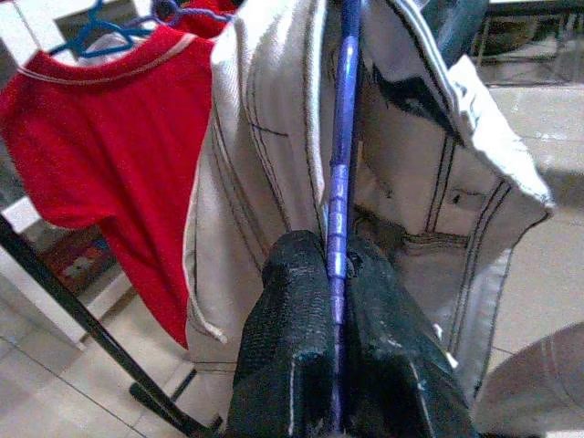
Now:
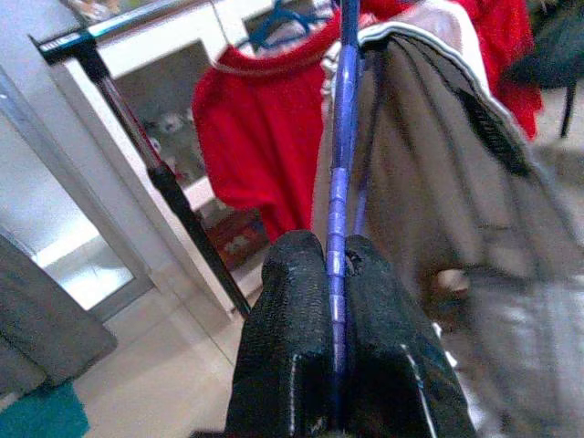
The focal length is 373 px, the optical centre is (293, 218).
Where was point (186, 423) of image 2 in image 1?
out of view
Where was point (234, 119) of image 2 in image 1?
[57, 131]
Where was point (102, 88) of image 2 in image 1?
out of view
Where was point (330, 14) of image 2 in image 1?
[154, 27]
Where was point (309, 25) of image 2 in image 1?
[132, 37]
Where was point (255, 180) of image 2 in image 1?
[90, 195]
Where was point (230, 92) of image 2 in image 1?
[48, 102]
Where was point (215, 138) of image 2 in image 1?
[36, 152]
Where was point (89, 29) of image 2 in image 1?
out of view
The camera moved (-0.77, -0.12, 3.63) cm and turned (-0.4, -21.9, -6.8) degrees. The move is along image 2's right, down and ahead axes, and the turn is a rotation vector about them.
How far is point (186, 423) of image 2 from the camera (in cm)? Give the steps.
Same point in image 1: out of view, so can't triangulate
Depth: about 93.5 cm
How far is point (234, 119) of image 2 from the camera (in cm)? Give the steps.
Same point in image 1: (57, 131)
Lens distortion: small
Without the rotation = (57, 131) rotated by (0.4, 21.9, 6.8) degrees = (234, 124)
Shift in y = 124 - 119 = 5 px, too small to triangulate
Depth: about 58.0 cm
